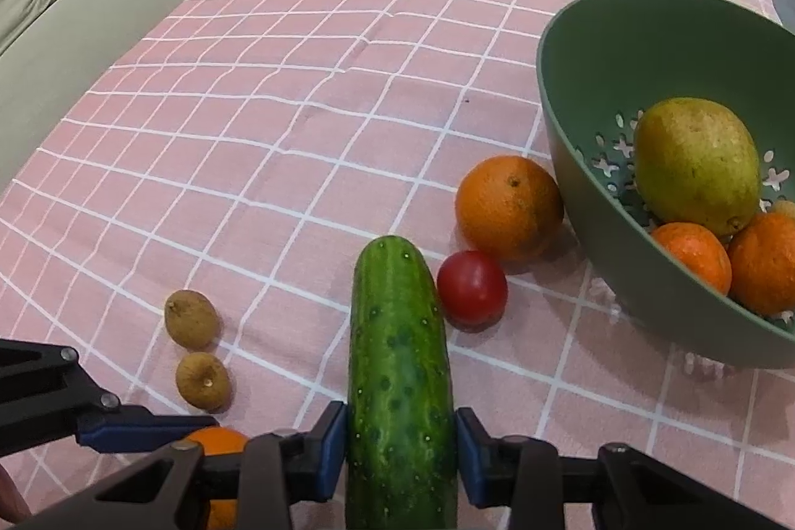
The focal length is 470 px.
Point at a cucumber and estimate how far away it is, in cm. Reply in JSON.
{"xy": [400, 424], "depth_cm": 12.6}
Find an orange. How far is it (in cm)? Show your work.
Pixel: (509, 203)
Opposite edges: (466, 175), (550, 240)
Apparent size = √((550 − 466)² + (240 − 175)²) = 106 px
Actual size ≈ 4.4 cm
Distance from the camera = focal length × actual size / apparent size = 470 × 4.4 / 106 = 19.5 cm
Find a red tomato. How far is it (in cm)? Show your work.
Pixel: (471, 284)
Opposite edges: (466, 251), (478, 326)
Apparent size = √((478 − 466)² + (326 − 251)²) = 76 px
Actual size ≈ 3.1 cm
Distance from the camera = focal length × actual size / apparent size = 470 × 3.1 / 76 = 19.2 cm
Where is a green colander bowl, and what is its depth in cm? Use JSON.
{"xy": [619, 50], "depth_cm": 18.9}
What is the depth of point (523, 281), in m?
0.202
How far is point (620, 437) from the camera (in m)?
0.168
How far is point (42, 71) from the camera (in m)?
0.412
